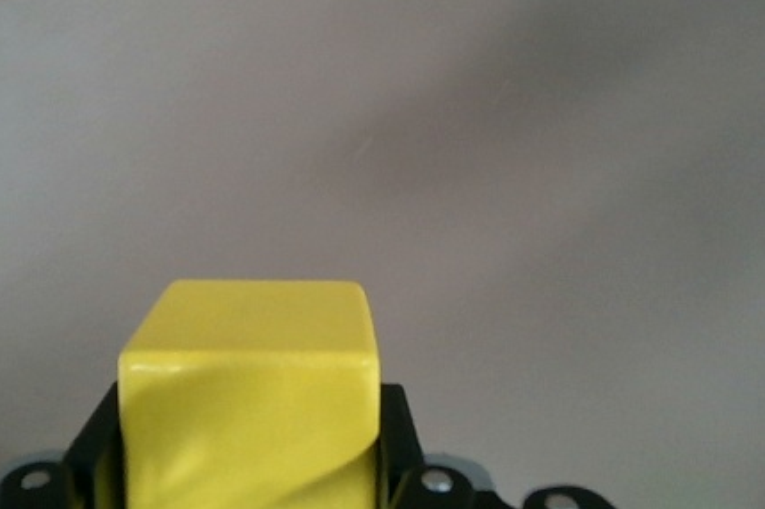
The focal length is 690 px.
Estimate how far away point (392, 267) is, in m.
0.484
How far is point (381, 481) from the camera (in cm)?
12.9
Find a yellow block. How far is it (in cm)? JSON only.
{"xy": [249, 381], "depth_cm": 12.9}
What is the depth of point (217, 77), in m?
0.444
